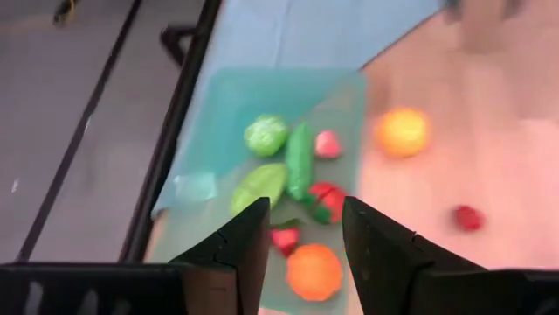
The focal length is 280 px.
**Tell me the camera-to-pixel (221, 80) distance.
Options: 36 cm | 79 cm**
36 cm

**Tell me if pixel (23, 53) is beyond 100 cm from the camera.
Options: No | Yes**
Yes

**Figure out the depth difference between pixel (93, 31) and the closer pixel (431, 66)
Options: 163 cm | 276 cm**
163 cm

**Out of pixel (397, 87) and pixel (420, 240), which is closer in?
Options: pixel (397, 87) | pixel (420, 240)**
pixel (420, 240)

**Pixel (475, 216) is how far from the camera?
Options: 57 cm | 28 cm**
28 cm

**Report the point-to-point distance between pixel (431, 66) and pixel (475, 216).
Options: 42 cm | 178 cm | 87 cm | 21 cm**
21 cm

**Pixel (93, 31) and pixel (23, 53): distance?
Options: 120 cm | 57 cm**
57 cm

